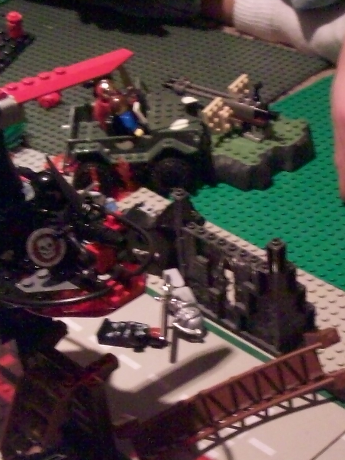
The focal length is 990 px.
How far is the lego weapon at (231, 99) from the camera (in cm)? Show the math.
Edge pixels: (163, 84), (277, 118)
Physical size ≈ 8.7 cm
Size in the image = √((277 - 163)² + (118 - 84)²) = 119 px
Depth = focal length · physical size / size in the image = 990 · 8.7 / 119 = 72.4 cm
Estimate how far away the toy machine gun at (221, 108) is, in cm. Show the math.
Edge pixels: (163, 84), (277, 118)
Physical size ≈ 8.7 cm
Size in the image = √((277 - 163)² + (118 - 84)²) = 119 px
Depth = focal length · physical size / size in the image = 990 · 8.7 / 119 = 72.4 cm
